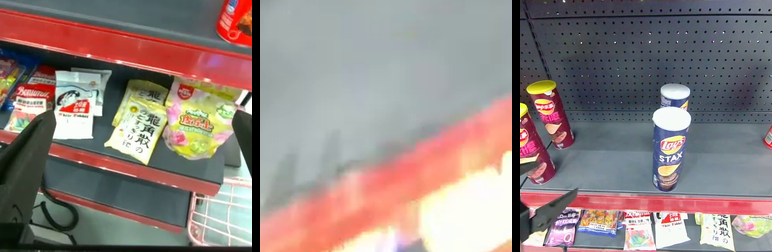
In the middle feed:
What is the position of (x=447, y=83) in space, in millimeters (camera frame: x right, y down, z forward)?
(35, -25, 294)

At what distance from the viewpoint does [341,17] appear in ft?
1.06

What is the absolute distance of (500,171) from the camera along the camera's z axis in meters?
0.30

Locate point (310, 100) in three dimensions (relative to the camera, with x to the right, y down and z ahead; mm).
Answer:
(-44, -15, 296)

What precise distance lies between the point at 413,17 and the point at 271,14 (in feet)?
0.30

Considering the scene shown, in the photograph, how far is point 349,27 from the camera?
1.048 ft

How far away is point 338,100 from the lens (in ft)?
0.96

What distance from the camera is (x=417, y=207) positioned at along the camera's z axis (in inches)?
11.32

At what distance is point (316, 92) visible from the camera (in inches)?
11.72

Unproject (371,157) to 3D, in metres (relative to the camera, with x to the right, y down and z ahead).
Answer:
(-0.008, 0.017, 0.275)

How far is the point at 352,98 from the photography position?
29.4 centimetres

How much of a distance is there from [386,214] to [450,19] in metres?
0.13

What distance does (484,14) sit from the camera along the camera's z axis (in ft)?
1.04

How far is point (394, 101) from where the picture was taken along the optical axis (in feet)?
0.95

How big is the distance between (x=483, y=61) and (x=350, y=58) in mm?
79

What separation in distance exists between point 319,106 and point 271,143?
34 millimetres

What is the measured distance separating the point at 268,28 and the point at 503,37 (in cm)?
14.6

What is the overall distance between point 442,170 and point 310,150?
0.242 feet
